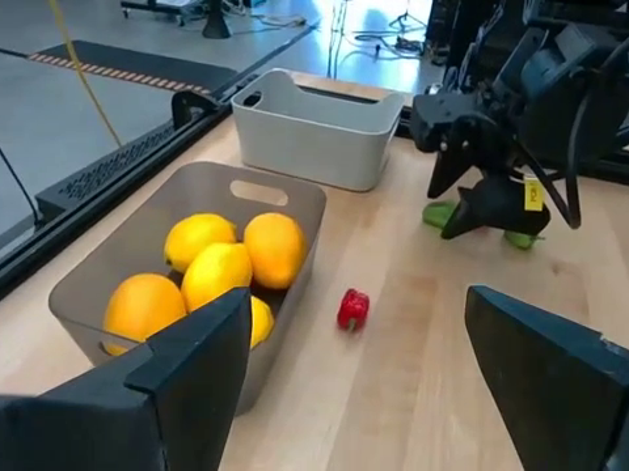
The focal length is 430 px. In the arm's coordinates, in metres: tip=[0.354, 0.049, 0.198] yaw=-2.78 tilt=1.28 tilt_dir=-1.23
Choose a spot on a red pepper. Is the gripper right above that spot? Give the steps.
Red pepper: pixel (353, 312)
Spot straight below the gripper: below the picture
Error right in the picture ≈ 0.029 m
Error up in the picture ≈ 0.167 m
Picture right, in the arm's axes = (cos(yaw), sin(yaw)) = (cos(-2.78), sin(-2.78)) = (-0.935, -0.354)
Picture up, in the arm's axes = (-sin(yaw), cos(yaw)) = (0.354, -0.935)
Move = error right · picture right + error up · picture up = 0.029 · (-0.935, -0.354) + 0.167 · (0.354, -0.935) = (0.032, -0.166) m
Target = tip + move = (0.354, 0.049) + (0.032, -0.166) = (0.386, -0.117) m
Length of the move = √(0.032² + (-0.166)²) = 0.169 m
Lined up (within 0.02 m)? 0.169 ≥ 0.02, so no
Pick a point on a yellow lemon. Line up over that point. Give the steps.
Yellow lemon: pixel (205, 228)
Spot straight below the gripper: below the picture
Error right in the picture ≈ -0.100 m
Error up in the picture ≈ 0.221 m
Picture right, in the arm's axes = (cos(yaw), sin(yaw)) = (cos(-2.78), sin(-2.78)) = (-0.935, -0.354)
Picture up, in the arm's axes = (-sin(yaw), cos(yaw)) = (0.354, -0.935)
Move = error right · picture right + error up · picture up = -0.100 · (-0.935, -0.354) + 0.221 · (0.354, -0.935) = (0.172, -0.171) m
Target = tip + move = (0.354, 0.049) + (0.172, -0.171) = (0.526, -0.122) m
Length of the move = √(0.172² + (-0.171)²) = 0.243 m
Lined up to begin with (within 0.02 m)? 0.243 ≥ 0.02, so no
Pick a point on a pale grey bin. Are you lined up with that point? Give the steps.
Pale grey bin: pixel (315, 136)
Spot straight below the gripper: below the picture
Error right in the picture ≈ -0.010 m
Error up in the picture ≈ 0.377 m
Picture right, in the arm's axes = (cos(yaw), sin(yaw)) = (cos(-2.78), sin(-2.78)) = (-0.935, -0.354)
Picture up, in the arm's axes = (-sin(yaw), cos(yaw)) = (0.354, -0.935)
Move = error right · picture right + error up · picture up = -0.010 · (-0.935, -0.354) + 0.377 · (0.354, -0.935) = (0.143, -0.349) m
Target = tip + move = (0.354, 0.049) + (0.143, -0.349) = (0.497, -0.300) m
Length of the move = √(0.143² + (-0.349)²) = 0.377 m
Lined up (within 0.02 m)? 0.377 ≥ 0.02, so no
